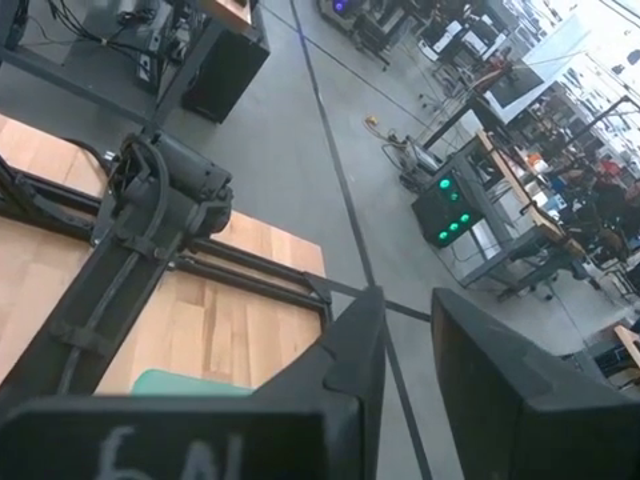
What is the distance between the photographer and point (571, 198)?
11.568ft

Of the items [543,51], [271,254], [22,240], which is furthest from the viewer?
[543,51]

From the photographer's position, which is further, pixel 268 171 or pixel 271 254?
pixel 268 171

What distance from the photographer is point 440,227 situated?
3.76 m

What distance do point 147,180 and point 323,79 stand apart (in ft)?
15.64

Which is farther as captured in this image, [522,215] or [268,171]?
[522,215]

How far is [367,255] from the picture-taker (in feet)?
9.99

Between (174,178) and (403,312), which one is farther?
(403,312)

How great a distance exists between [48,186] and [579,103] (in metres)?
5.20

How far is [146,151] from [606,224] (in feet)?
13.18

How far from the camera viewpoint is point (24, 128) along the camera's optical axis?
2.345ft

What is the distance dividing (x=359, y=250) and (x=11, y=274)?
8.390 feet

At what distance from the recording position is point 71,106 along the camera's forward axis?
2018 mm

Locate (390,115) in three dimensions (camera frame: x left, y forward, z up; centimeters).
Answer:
(-85.0, 512.7, 150.0)

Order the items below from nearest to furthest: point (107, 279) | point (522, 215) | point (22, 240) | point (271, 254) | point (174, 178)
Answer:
1. point (107, 279)
2. point (174, 178)
3. point (22, 240)
4. point (271, 254)
5. point (522, 215)

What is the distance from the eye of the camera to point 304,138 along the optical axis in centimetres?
359.8

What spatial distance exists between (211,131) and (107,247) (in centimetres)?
263.5

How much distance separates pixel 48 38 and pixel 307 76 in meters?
2.99

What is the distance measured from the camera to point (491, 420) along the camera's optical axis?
0.205 ft

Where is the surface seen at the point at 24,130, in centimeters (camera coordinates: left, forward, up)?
(46.1, 71.5, 17.3)

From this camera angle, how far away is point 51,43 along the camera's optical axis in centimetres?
188.8

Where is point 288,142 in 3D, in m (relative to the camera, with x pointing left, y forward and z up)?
(0.233, 3.373, 0.759)

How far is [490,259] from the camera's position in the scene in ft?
11.84
